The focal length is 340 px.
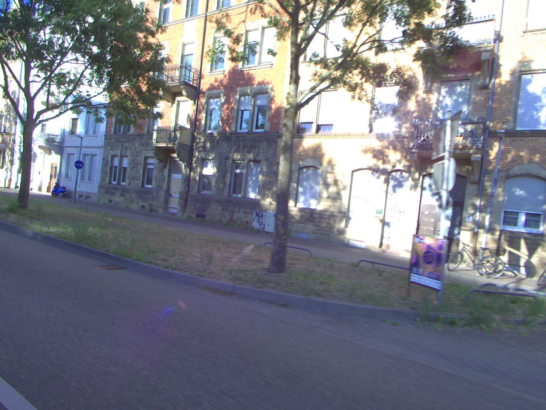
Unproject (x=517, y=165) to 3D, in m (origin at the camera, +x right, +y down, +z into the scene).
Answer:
(8.79, -1.38, 11.80)

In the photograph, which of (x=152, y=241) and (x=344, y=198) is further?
(x=344, y=198)

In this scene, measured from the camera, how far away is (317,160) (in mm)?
16150

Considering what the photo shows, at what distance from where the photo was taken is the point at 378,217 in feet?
47.2

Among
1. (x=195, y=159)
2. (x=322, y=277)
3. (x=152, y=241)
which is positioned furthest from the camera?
(x=195, y=159)

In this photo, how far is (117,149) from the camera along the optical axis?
25.0 m

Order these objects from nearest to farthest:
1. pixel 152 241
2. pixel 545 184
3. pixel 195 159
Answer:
pixel 152 241, pixel 545 184, pixel 195 159

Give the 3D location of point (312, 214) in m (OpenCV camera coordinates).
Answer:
(1.89, 0.43, 16.04)

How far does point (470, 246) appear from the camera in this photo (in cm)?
1232

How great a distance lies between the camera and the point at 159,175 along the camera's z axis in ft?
73.2

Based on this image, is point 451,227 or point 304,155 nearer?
point 451,227

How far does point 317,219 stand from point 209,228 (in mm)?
5422

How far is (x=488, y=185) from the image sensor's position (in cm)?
1223

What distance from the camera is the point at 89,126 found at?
27.5m

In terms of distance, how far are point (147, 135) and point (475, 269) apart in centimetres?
2053

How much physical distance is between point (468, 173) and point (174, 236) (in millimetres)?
11140

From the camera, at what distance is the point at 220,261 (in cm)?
791

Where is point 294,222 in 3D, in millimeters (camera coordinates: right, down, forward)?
(1074, 854, 16550)

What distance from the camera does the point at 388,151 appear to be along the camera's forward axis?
1432 cm

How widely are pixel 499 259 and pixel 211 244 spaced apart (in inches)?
359

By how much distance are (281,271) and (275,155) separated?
11.4 meters

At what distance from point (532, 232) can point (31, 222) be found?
16938 mm
